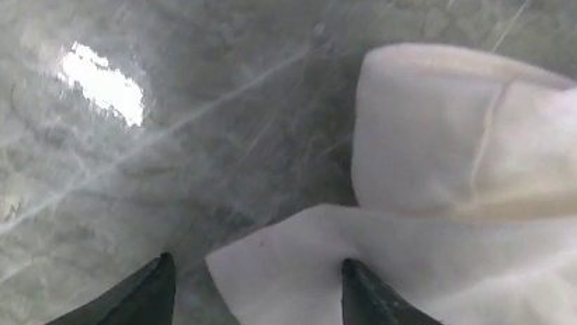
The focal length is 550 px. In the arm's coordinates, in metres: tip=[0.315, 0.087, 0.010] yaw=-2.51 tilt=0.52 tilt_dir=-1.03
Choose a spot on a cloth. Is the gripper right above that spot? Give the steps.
Cloth: pixel (548, 214)
Where the gripper would land: (256, 264)
Gap right in the picture ≈ 0.074 m
Gap up in the picture ≈ 0.019 m
Picture right, in the arm's axes = (cos(yaw), sin(yaw)) = (cos(-2.51), sin(-2.51)) = (-0.807, -0.590)
Picture up, in the arm's axes = (-sin(yaw), cos(yaw)) = (0.590, -0.807)
Move = gap right × picture right + gap up × picture up = 0.074 × (-0.807, -0.590) + 0.019 × (0.590, -0.807) = (-0.049, -0.059) m
Target = tip + move = (0.315, 0.087) + (-0.049, -0.059) = (0.266, 0.028) m
Distance to move = √((-0.049)² + (-0.059)²) = 0.077 m
Lined up (within 0.02 m)? 0.077 ≥ 0.02, so no
